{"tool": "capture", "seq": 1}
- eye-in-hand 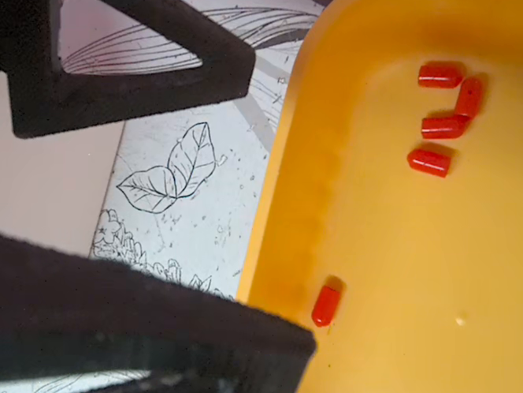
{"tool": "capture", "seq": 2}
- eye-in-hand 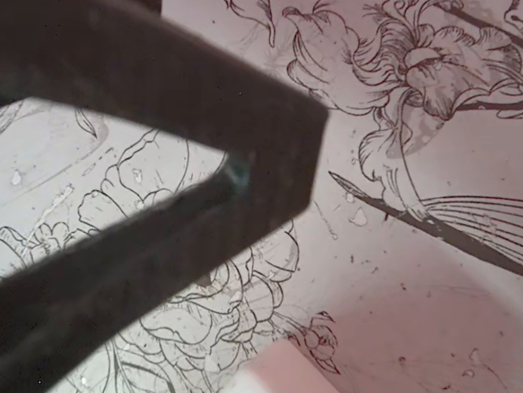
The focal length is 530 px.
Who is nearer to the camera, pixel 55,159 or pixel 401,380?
pixel 401,380

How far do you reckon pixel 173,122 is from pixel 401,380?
approximately 20.6 centimeters

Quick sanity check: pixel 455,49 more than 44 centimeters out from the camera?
no

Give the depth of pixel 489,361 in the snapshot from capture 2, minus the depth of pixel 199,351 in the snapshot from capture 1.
15.5 centimeters

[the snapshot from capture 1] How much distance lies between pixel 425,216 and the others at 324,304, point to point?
approximately 6.1 centimeters

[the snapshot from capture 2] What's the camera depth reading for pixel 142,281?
approximately 6.3 centimeters

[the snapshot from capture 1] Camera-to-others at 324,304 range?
approximately 25.9 centimeters

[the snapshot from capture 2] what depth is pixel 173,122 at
approximately 5.5 centimeters

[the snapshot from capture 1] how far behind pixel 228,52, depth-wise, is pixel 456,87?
approximately 9.6 centimeters

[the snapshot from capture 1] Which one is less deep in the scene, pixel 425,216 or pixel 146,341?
pixel 146,341

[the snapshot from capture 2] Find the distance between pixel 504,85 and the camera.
approximately 24.9 centimeters

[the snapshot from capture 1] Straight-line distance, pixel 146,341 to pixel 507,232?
approximately 21.2 centimeters

